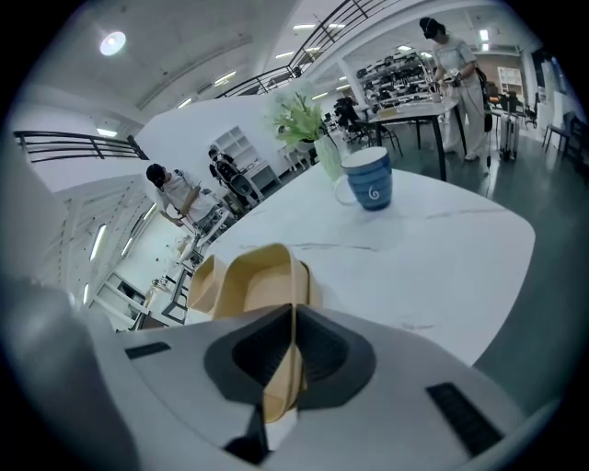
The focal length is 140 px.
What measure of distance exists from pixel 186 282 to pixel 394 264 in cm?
308.0

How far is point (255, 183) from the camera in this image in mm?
3547

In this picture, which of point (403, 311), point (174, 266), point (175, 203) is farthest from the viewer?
point (174, 266)

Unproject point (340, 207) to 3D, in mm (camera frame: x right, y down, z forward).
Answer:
(96, -62, 286)

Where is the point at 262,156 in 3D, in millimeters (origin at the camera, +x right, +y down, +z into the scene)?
(-895, -2115, 3344)

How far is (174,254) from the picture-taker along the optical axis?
12.817 ft

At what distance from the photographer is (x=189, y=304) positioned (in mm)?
273

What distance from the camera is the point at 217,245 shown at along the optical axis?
0.567m

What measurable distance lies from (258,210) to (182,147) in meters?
3.827

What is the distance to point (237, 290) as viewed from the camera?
0.165 meters

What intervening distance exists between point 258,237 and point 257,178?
360.9 cm

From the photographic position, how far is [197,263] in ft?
11.109

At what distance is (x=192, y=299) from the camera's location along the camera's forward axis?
0.303m

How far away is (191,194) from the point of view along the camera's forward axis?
130.5cm

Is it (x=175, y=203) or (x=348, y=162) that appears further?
(x=175, y=203)

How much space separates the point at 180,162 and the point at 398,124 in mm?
5098

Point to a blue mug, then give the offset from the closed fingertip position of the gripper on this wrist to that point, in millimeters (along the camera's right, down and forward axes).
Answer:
(370, 179), offset (113, -134, 71)

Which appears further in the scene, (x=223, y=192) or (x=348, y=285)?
(x=223, y=192)
